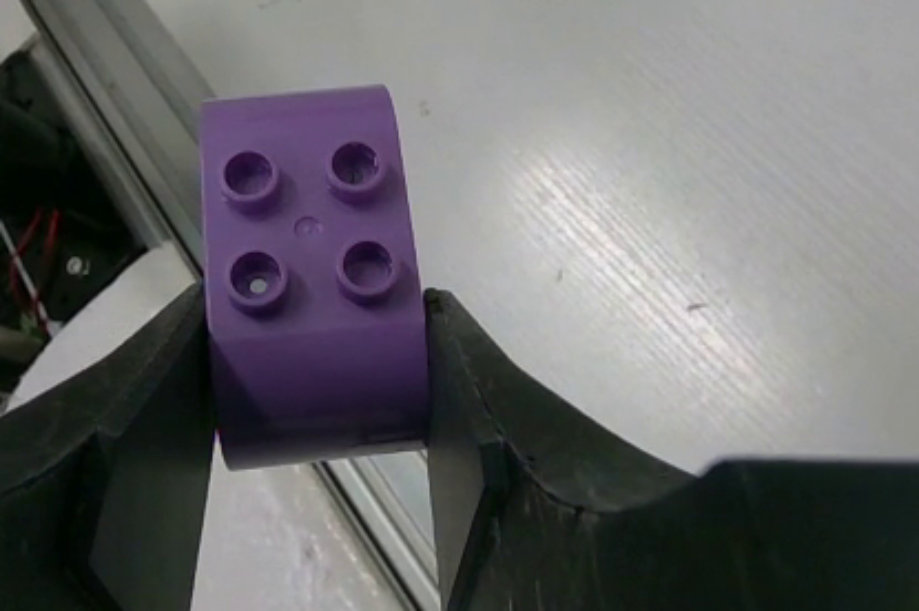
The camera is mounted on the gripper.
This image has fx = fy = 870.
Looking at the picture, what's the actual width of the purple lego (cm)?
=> ~3.1 cm
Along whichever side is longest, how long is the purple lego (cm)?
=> ~5.9 cm
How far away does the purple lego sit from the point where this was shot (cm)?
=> ~13.3 cm
